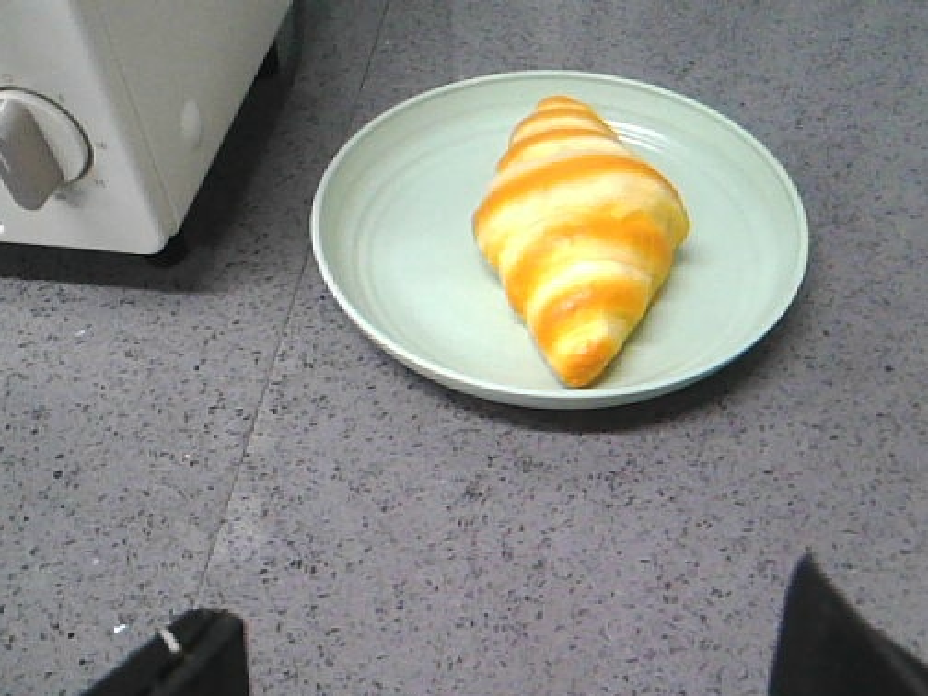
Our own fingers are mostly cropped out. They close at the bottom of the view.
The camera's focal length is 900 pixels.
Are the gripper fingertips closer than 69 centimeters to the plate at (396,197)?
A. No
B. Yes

B

